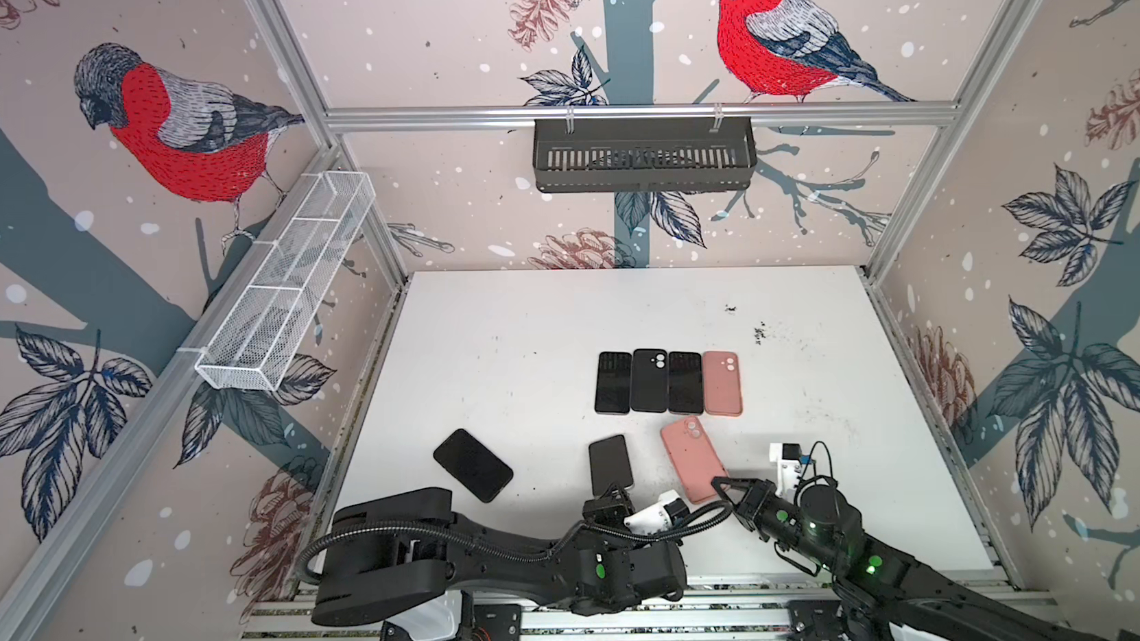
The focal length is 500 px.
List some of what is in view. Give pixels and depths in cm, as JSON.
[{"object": "black bare phone", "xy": [684, 368], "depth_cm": 106.4}]
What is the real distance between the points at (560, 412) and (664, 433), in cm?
22.5
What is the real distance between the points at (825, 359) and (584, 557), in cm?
72.8
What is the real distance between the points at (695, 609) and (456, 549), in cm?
48.6
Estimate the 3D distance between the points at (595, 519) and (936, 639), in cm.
43.4
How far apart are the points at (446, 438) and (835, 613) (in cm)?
71.6
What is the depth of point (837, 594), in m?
0.631
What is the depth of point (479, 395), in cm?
102.6
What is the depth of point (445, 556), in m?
0.445
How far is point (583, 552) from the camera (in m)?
0.579
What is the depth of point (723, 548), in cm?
82.6
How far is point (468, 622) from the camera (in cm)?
64.9
